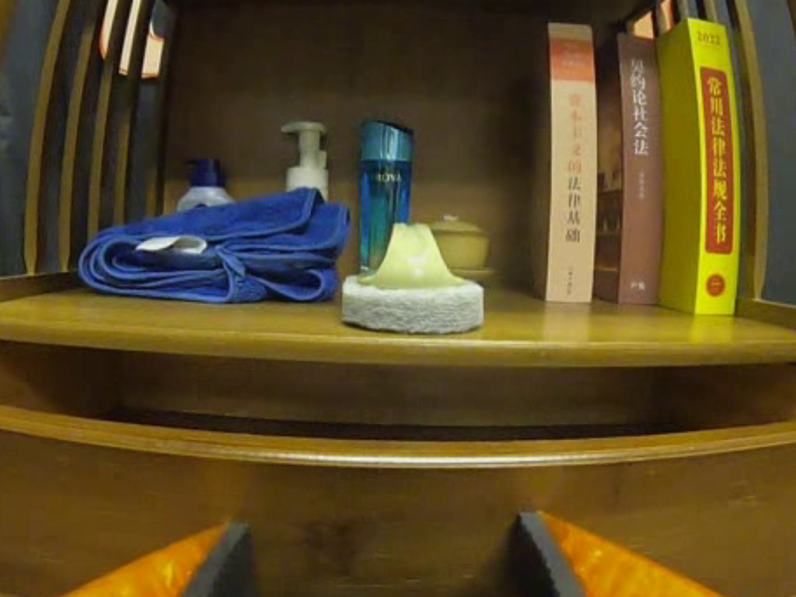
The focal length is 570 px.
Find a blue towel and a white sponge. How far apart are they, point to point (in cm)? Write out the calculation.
Blue towel: at (274, 234), depth: about 40.7 cm
White sponge: at (439, 308), depth: about 29.3 cm
Offset in the image plane: about 12.3 cm
Depth offset = 40.7 - 29.3 = 11.4 cm
Distance = sqrt(offset in the image plane^2 + depth offset^2) = sqrt(12.3^2 + 11.4^2) = 16.8 cm
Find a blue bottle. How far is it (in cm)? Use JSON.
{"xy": [384, 138], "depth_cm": 55.4}
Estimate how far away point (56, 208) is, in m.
0.420
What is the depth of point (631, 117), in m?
0.447
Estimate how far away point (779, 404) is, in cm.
29.9
